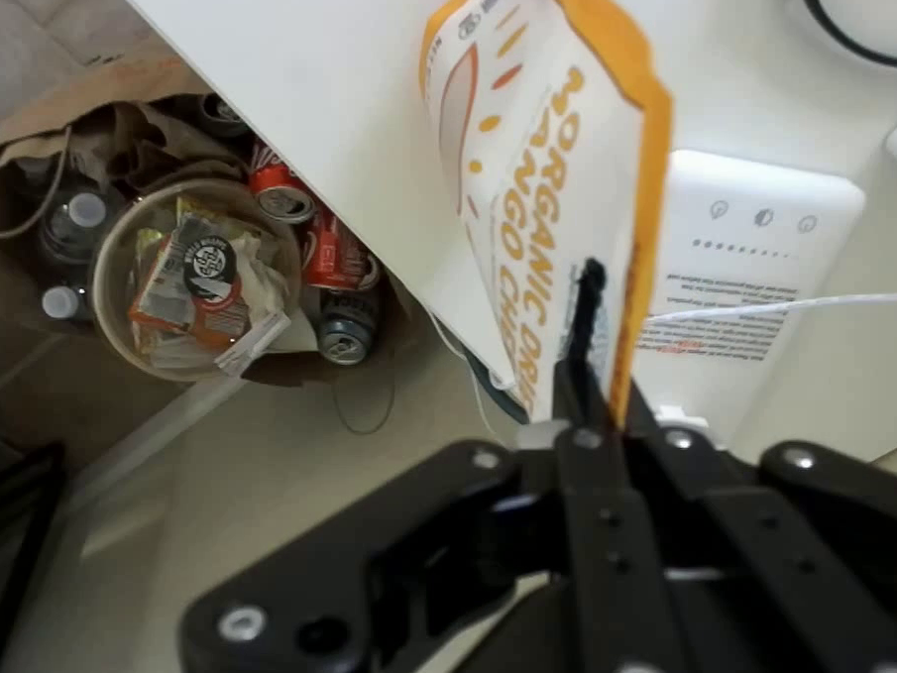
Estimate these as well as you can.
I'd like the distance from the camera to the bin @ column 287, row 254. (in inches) Its depth is about 28.9 inches.
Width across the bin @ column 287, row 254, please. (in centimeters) It's about 19.5 centimeters across.
